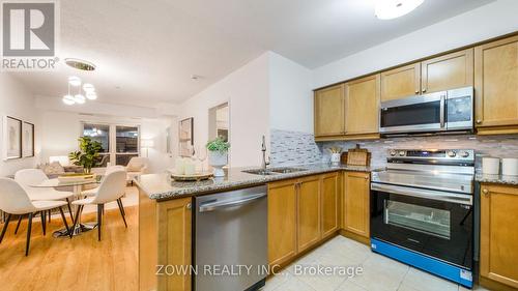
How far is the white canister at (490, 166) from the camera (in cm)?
174.4
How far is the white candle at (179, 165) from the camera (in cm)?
154.9
